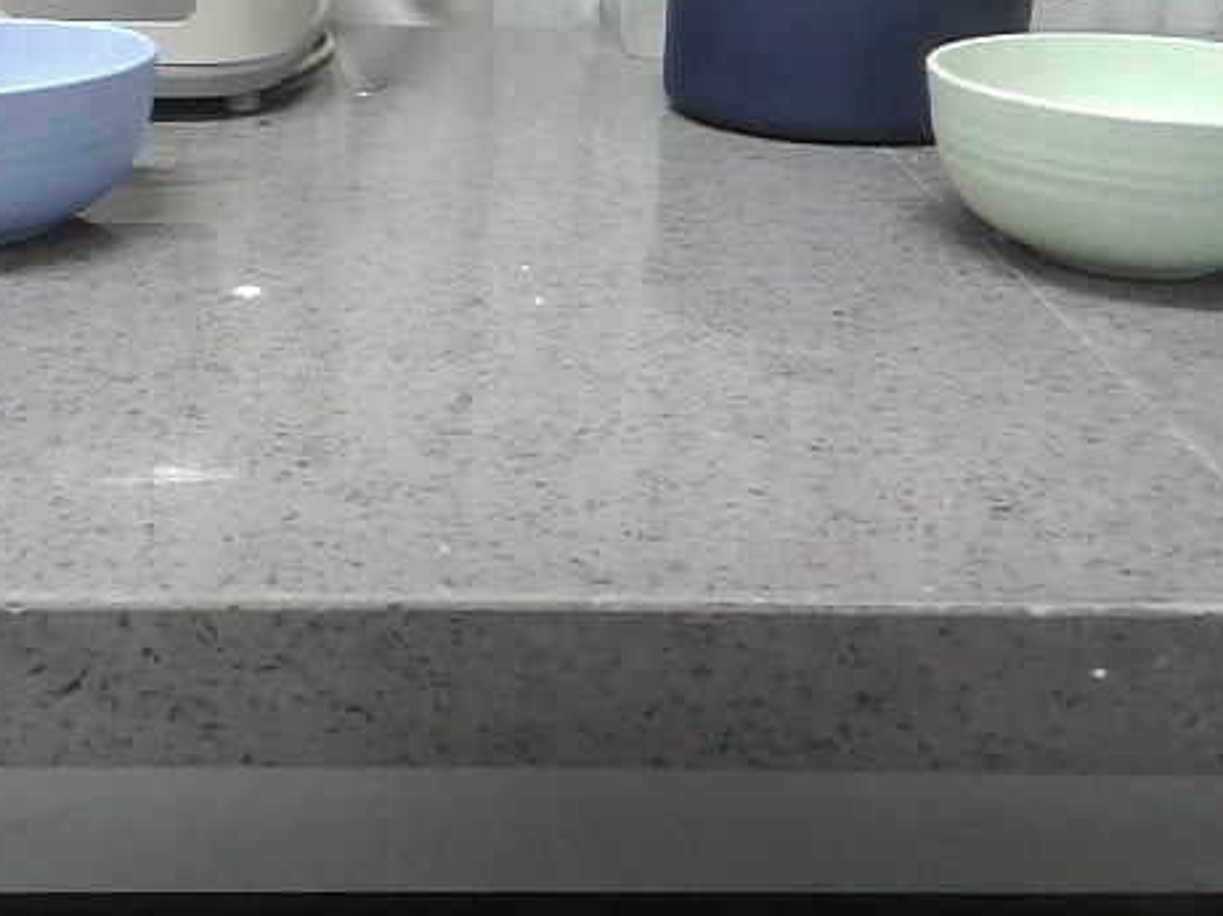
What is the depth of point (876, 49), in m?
0.528
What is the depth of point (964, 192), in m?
0.402
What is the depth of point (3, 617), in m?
0.245
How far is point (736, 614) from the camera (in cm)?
24.4
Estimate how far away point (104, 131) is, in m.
0.407
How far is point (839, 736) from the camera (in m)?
0.255
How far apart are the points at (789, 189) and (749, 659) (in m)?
0.341
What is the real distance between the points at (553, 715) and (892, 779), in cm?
8.4
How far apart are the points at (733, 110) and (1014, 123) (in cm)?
19.6
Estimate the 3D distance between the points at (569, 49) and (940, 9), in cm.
34.3
